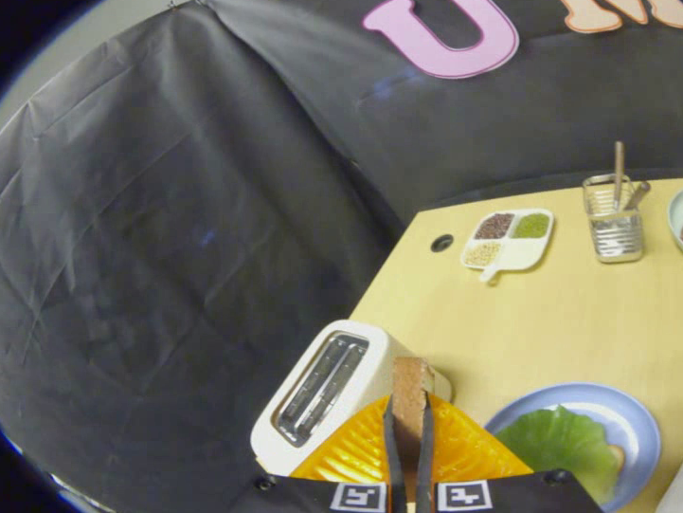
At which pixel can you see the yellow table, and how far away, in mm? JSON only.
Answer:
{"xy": [651, 333], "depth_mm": 212}

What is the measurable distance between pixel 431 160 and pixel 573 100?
0.384 m

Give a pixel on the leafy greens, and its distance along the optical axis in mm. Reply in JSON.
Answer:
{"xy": [564, 442], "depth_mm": 185}

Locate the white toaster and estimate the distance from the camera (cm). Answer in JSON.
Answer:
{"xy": [319, 390], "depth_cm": 27.9}

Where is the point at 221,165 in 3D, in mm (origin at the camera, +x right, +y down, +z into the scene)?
(-318, -265, 725)

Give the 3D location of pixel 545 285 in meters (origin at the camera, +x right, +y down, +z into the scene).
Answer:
(0.295, 0.046, 0.382)

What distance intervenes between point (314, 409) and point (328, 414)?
2.4 centimetres

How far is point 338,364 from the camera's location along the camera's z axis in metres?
0.296

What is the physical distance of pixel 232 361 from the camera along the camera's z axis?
0.733 meters

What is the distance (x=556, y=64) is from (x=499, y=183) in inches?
14.42

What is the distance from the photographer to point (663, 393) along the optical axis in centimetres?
15.3

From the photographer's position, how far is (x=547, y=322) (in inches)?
13.22

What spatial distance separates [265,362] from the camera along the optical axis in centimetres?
77.1

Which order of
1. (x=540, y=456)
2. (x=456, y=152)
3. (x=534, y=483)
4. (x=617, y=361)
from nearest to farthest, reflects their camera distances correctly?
1. (x=534, y=483)
2. (x=540, y=456)
3. (x=617, y=361)
4. (x=456, y=152)

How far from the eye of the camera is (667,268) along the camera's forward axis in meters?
0.240

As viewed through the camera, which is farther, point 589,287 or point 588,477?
point 589,287

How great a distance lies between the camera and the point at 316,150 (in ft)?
2.716

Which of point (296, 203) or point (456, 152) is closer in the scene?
point (456, 152)

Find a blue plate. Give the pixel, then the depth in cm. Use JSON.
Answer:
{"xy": [637, 423], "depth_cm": 14.8}

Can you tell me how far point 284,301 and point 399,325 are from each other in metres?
0.374

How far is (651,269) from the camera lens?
260 millimetres
